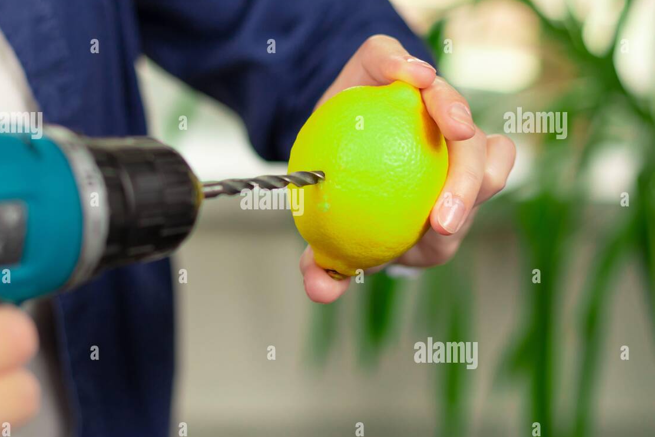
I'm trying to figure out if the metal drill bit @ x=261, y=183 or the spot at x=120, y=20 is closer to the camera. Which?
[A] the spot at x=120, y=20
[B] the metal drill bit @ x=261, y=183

[B] the metal drill bit @ x=261, y=183

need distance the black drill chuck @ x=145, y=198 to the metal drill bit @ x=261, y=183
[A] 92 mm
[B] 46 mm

[B] 46 mm

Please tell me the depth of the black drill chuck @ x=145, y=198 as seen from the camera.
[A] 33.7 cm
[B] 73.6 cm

[A] 33.7 cm

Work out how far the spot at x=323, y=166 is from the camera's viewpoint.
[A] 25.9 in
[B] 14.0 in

[B] 14.0 in

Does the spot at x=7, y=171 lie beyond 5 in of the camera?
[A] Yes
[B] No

[A] Yes

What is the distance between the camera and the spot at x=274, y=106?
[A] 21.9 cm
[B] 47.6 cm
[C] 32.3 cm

[B] 47.6 cm

